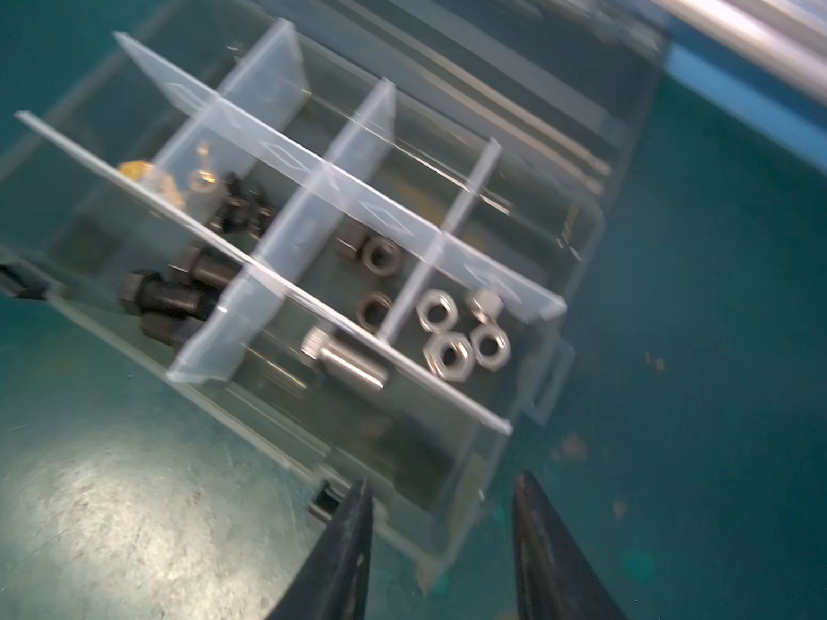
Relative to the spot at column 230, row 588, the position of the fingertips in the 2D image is higher.
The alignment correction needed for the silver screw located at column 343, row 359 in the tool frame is 0.055 m to the left and 0.032 m down.
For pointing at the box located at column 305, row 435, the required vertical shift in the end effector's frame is down.
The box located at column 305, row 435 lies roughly 0.142 m from the fingertips.
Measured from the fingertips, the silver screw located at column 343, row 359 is 0.131 m away.
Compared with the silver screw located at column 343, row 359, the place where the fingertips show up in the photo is lower.
